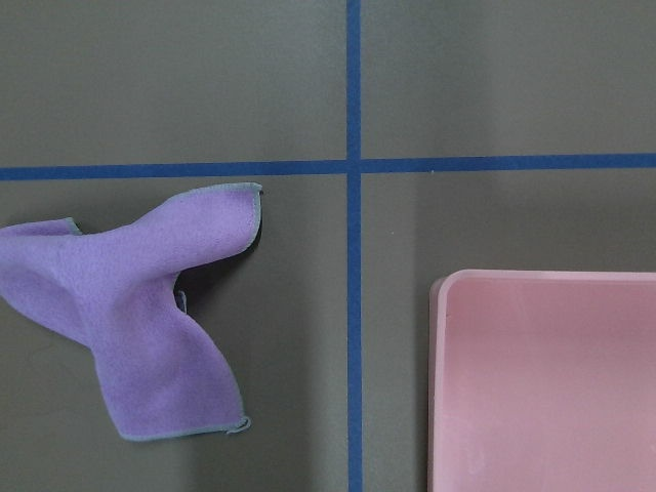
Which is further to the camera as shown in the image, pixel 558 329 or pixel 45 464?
pixel 45 464

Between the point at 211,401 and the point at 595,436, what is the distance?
27.0 centimetres

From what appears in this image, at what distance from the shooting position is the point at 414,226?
343 mm

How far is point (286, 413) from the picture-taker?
0.349 metres

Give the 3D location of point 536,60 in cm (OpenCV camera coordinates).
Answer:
(14.8, -13.1, 33.8)

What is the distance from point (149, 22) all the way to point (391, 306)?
0.282m

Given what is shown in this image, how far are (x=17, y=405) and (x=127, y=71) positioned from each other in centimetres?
27.1

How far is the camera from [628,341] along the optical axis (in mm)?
327

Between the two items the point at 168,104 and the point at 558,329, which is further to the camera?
the point at 168,104

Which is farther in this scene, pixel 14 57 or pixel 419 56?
pixel 14 57

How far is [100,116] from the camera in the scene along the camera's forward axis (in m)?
0.362

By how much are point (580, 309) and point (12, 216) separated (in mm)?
427

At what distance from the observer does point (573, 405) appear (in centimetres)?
32.9

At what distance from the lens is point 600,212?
0.333 metres

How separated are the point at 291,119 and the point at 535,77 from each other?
0.582 ft

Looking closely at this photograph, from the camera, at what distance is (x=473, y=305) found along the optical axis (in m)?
0.336

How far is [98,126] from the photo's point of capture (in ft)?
1.187

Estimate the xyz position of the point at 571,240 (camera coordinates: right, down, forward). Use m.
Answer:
(0.171, -0.003, 0.334)

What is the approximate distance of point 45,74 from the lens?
366mm

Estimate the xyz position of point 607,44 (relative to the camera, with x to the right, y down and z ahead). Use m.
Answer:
(0.197, -0.142, 0.334)

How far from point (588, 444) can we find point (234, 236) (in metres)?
0.286
